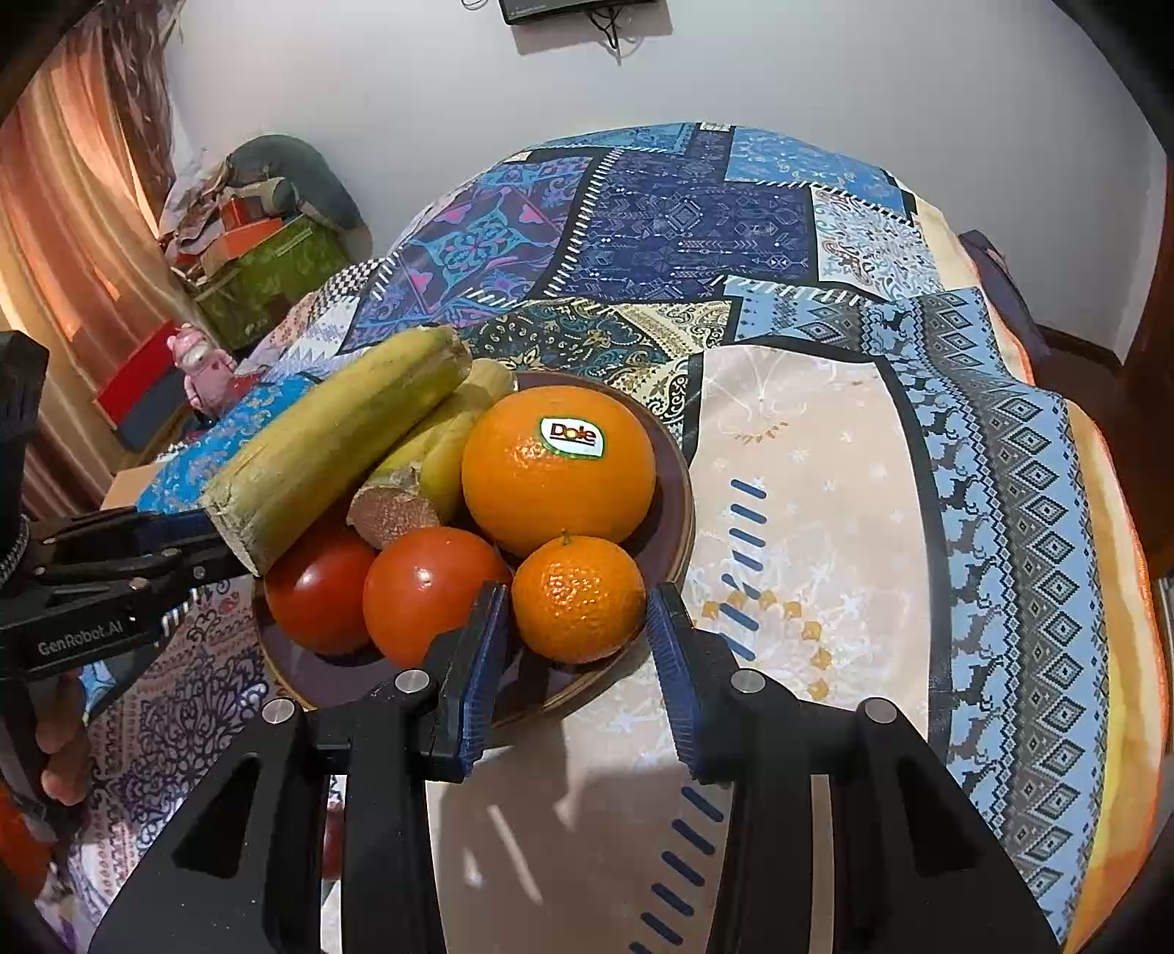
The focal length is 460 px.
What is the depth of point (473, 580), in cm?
12.3
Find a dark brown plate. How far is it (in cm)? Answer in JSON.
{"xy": [536, 684], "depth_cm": 12.5}
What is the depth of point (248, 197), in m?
0.99
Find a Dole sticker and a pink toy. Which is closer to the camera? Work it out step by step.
Dole sticker: pixel (569, 435), depth ≈ 13.4 cm
Pink toy: pixel (205, 365), depth ≈ 70.0 cm
Depths: 13.4 < 70.0
Closer to the camera: Dole sticker
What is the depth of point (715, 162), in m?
0.37
